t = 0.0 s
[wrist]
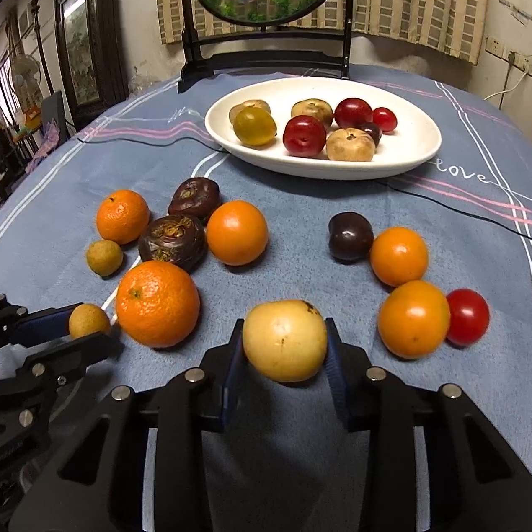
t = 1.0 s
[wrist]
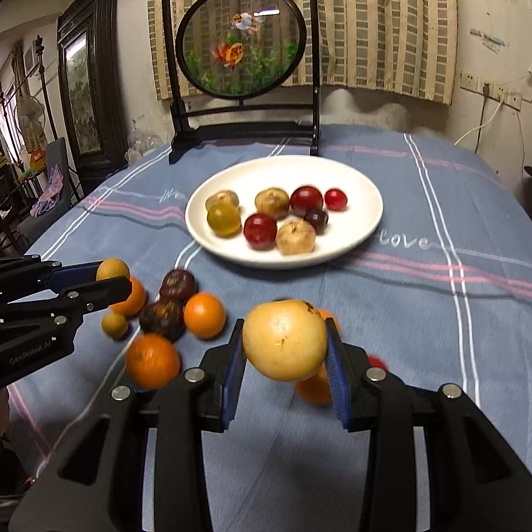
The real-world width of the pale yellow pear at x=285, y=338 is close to 3 cm.
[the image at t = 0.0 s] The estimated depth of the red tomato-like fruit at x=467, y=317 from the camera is 11 cm.
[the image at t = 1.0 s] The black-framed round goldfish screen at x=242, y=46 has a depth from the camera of 40 cm.
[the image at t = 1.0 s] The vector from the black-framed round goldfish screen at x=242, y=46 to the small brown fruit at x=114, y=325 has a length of 57 cm.
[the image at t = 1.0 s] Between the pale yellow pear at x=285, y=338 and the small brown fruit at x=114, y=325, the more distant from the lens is the small brown fruit.
